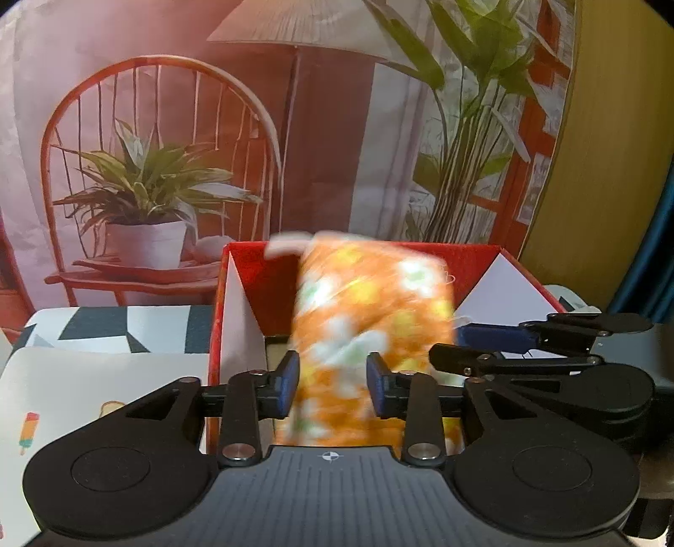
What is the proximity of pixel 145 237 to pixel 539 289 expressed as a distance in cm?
52.3

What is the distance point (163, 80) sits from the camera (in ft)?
0.96

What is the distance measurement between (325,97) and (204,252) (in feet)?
0.95

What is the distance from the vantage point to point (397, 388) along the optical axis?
0.10m

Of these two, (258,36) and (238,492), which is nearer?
(238,492)

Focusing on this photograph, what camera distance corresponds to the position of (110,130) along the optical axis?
0.31 metres

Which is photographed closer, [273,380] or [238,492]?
[238,492]

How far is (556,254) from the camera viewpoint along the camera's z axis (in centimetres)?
54.4

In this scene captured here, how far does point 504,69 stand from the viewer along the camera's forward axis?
35.0cm

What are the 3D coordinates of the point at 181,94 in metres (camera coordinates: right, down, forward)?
(-0.191, -0.235, 0.311)

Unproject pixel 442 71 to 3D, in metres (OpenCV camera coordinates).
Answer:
(0.152, -0.295, 0.354)

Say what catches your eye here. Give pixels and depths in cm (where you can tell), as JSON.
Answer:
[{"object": "red box", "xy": [253, 265], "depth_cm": 27.4}, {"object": "cloth", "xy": [371, 336]}, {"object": "patterned tablecloth", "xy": [105, 328], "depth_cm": 31.6}]

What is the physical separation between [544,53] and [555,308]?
1.425ft

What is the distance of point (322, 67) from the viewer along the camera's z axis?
33.1 centimetres

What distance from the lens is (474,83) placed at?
0.37m

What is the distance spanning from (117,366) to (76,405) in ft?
0.23

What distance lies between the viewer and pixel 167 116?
0.33 metres

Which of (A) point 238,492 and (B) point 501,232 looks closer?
(A) point 238,492
